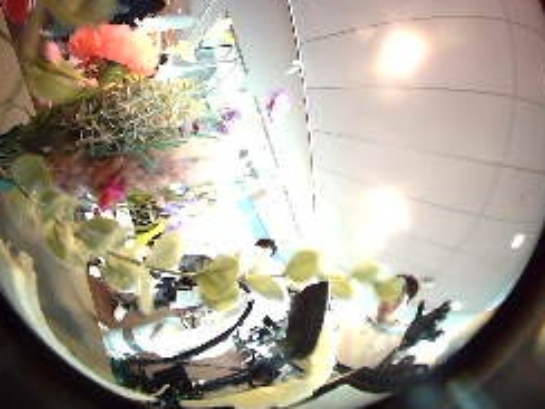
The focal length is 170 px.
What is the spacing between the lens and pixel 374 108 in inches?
50.56

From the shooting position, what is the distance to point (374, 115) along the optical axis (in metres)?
1.328

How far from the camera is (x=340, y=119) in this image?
1.653 metres

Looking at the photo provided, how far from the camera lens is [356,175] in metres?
1.945

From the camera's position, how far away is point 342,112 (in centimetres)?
157.6

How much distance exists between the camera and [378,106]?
1240 mm

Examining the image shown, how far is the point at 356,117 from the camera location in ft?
4.895

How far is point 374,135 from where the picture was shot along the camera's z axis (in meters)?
1.465

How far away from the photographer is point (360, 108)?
1.389 metres
